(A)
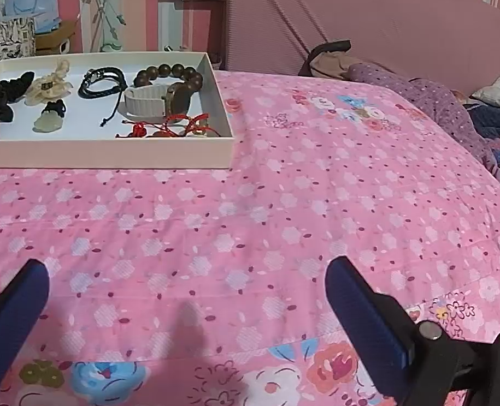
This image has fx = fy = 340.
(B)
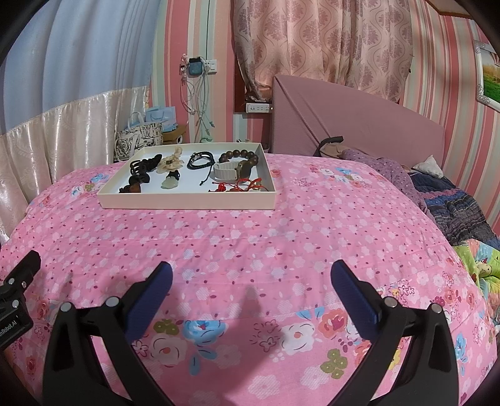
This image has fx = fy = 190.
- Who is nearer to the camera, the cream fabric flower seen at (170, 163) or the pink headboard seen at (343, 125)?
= cream fabric flower
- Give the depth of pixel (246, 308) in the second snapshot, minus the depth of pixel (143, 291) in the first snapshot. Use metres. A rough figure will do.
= -0.03
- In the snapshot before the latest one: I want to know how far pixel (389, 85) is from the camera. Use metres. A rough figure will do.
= 0.93
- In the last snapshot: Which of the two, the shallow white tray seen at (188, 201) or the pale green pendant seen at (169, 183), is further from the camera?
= pale green pendant
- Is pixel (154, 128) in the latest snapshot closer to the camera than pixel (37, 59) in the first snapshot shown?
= no
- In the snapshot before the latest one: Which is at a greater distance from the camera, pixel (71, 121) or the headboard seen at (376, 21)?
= headboard seen at (376, 21)
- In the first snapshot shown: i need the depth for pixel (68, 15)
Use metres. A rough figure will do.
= 0.92
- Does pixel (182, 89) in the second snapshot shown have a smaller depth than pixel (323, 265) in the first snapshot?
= no
